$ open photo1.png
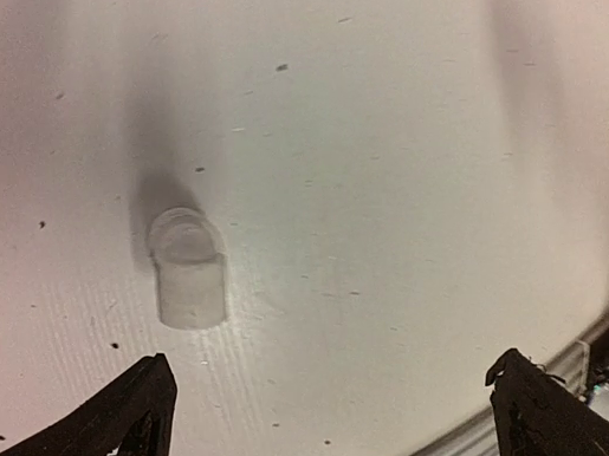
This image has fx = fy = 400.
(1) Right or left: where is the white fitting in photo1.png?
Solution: Left
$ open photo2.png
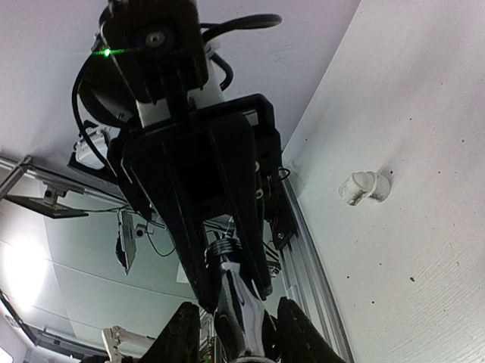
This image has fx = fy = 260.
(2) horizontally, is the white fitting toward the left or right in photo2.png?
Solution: Right
